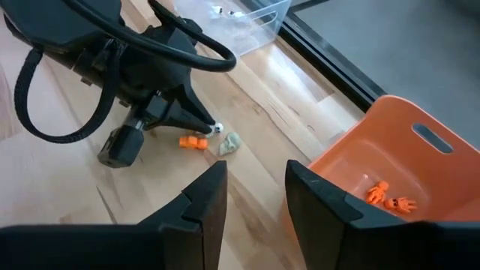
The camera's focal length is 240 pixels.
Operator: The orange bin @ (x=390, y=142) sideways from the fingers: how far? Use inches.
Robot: 7.3 in to the right
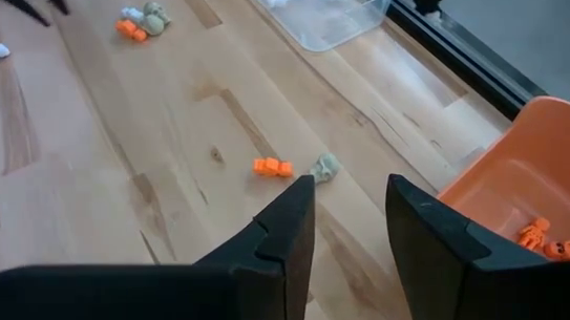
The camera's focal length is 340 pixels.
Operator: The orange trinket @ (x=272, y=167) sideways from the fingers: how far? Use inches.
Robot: 2.3 in to the left
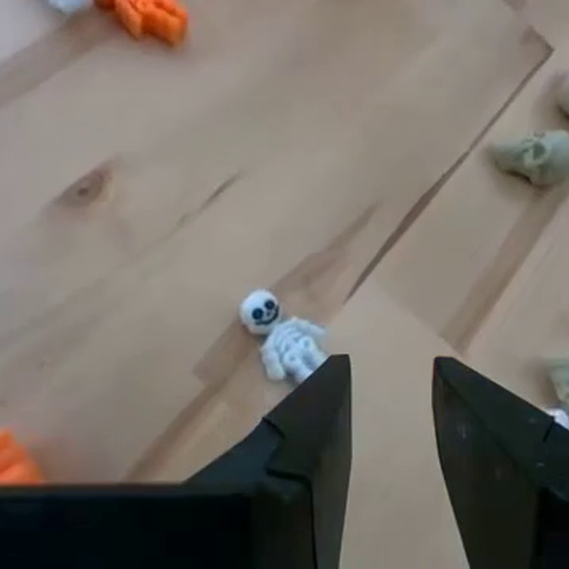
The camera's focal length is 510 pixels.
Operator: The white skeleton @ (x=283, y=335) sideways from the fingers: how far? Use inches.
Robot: 1.2 in to the left
